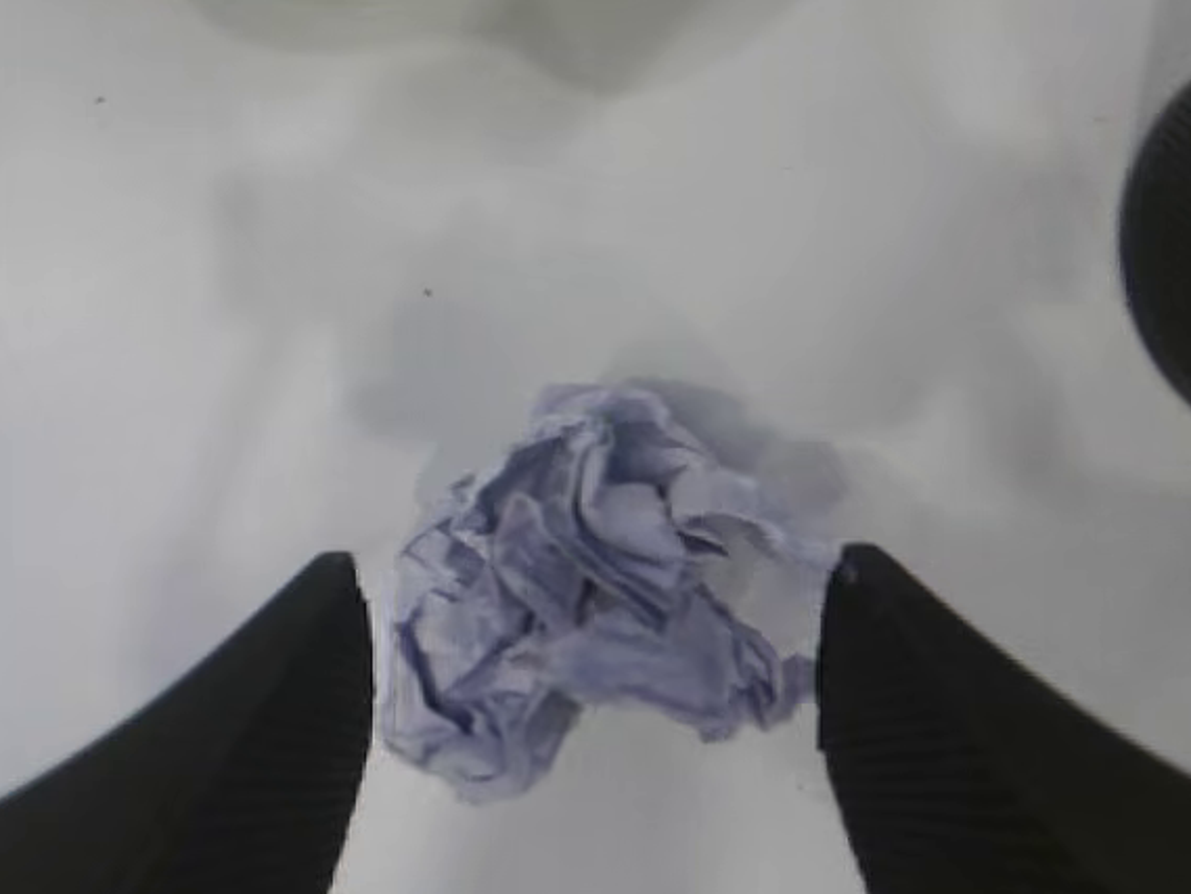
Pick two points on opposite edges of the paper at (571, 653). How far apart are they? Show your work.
True span ~ 6.2 cm
Edges: (445, 780), (749, 476)
Span in pixels = sqrt((749 - 445)**2 + (780 - 476)**2) = 430 px
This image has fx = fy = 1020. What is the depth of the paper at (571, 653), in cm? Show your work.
Distance = focal length * true span / span in pixels = 1020 * 6.2 / 430 = 14.7 cm
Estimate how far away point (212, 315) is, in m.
0.190
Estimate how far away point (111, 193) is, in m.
0.190
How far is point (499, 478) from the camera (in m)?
0.156
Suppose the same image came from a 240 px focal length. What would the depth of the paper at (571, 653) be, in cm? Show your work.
Distance = focal length * true span / span in pixels = 240 * 6.2 / 430 = 3.5 cm
